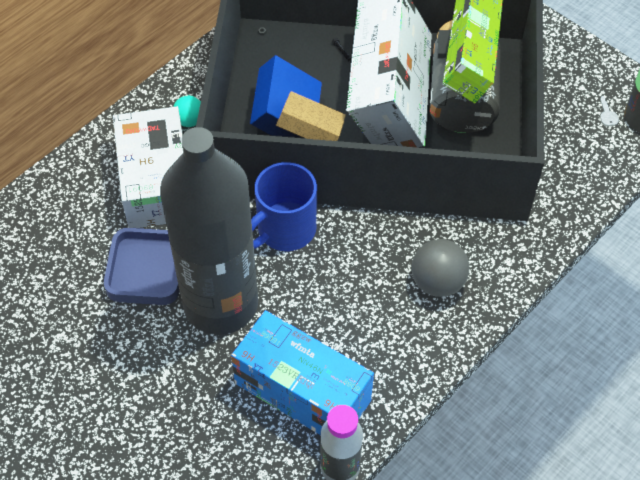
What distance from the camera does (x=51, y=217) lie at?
139.7 cm

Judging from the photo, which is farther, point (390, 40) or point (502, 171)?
point (390, 40)

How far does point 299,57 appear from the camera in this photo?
1531 millimetres

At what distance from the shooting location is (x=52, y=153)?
4.753 ft

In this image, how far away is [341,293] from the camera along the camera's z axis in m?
1.34

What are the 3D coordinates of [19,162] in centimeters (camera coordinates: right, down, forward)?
(-42.2, -10.9, 160.9)

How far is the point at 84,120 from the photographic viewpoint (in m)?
1.67

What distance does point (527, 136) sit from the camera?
1.40 meters

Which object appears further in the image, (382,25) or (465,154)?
(382,25)

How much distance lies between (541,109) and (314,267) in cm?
32.4

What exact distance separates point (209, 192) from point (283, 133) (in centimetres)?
33.9

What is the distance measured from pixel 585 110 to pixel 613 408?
0.69m

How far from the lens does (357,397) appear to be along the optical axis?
1.20 meters

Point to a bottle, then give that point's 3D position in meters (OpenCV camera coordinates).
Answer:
(210, 235), at (-0.108, -0.004, 1.133)

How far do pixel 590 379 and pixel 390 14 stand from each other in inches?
34.26

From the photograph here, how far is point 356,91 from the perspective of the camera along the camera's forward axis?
1.38 metres

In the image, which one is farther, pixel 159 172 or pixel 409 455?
pixel 409 455

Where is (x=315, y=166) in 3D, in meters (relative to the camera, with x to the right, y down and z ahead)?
(-0.005, -0.086, 1.343)
